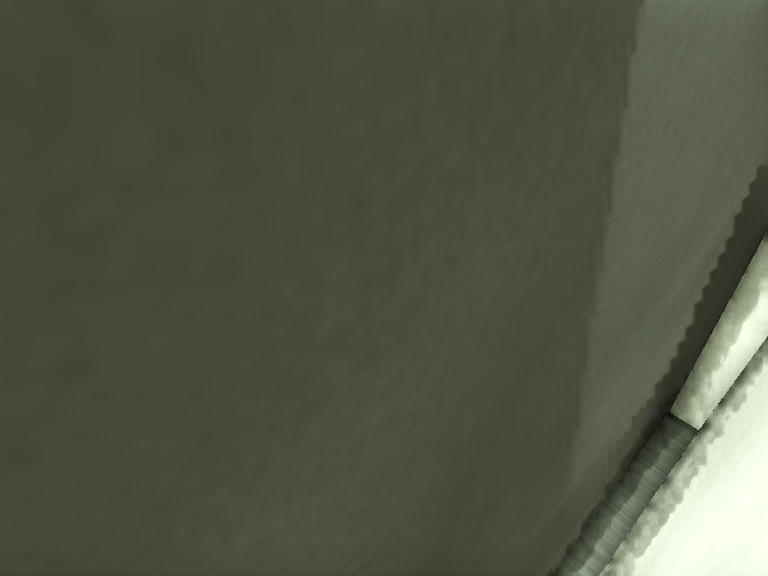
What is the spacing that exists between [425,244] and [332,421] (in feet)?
0.21

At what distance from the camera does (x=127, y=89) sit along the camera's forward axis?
7.7 cm

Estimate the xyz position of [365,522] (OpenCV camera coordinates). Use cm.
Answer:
(-0.8, 10.6, 23.5)

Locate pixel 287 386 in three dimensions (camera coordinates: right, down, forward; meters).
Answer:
(-0.026, 0.027, 0.142)

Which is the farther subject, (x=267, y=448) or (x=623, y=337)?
(x=623, y=337)

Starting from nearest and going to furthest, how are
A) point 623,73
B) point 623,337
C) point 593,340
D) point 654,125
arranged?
point 623,73 → point 654,125 → point 593,340 → point 623,337

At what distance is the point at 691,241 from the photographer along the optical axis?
473 mm

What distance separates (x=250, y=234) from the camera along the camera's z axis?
0.11m

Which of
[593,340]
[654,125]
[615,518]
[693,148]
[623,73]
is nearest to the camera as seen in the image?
[623,73]

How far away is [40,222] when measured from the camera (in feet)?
0.25

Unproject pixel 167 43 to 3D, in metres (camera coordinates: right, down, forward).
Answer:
(-0.032, -0.036, 0.078)

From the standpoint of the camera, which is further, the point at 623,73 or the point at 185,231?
the point at 623,73

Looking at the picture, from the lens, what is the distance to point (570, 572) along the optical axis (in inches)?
62.94

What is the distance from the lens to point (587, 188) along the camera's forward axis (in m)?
0.23

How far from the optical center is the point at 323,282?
5.16 inches

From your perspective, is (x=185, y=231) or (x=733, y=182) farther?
(x=733, y=182)

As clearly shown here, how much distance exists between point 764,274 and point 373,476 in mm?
1173

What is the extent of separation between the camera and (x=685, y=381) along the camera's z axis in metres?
1.57

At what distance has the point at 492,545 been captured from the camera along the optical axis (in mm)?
519

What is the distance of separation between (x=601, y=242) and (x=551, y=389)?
0.13 m

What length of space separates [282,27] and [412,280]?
8.7cm

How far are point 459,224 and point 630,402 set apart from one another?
0.72 m

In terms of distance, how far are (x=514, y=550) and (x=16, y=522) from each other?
0.67m
